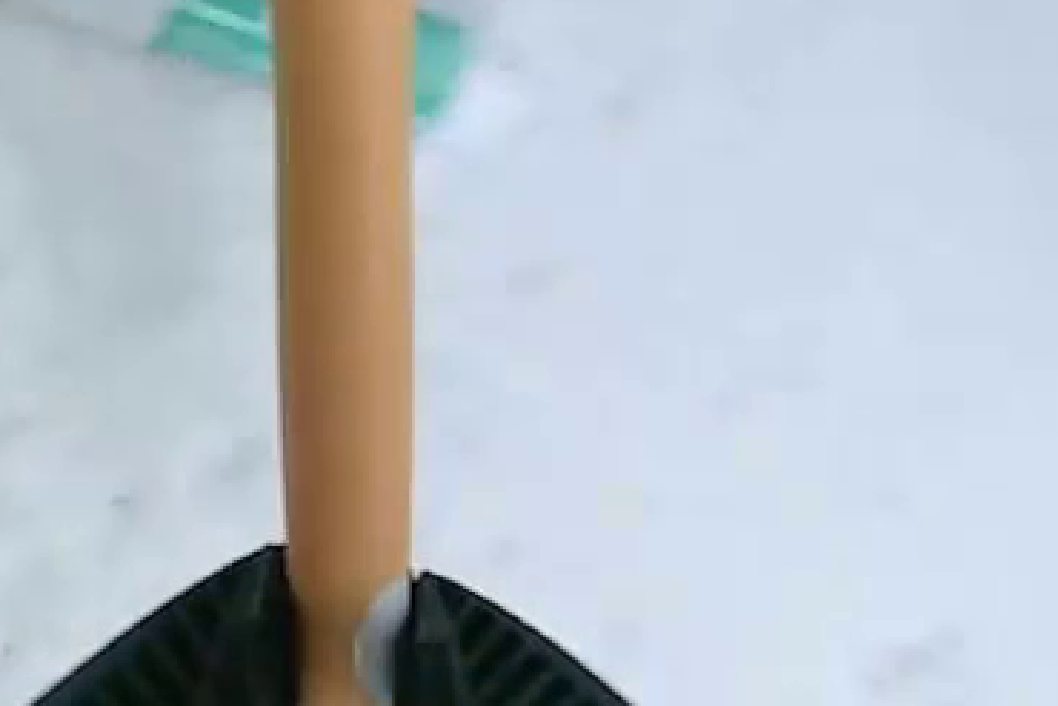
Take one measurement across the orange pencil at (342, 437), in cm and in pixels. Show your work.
Physical size ≈ 1.3 cm
Endpoints: (283, 438), (414, 436)
Size in the image = √((414 - 283)² + (438 - 436)²) = 131 px
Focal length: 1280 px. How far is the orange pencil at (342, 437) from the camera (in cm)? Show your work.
Distance from the camera = focal length · physical size / size in the image = 1280 · 1.3 / 131 = 12.7 cm
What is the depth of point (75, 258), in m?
0.222
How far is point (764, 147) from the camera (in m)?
0.287
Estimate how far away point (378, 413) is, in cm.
12.6
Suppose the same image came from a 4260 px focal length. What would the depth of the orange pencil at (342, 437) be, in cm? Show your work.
Distance from the camera = focal length · physical size / size in the image = 4260 · 1.3 / 131 = 42.3 cm
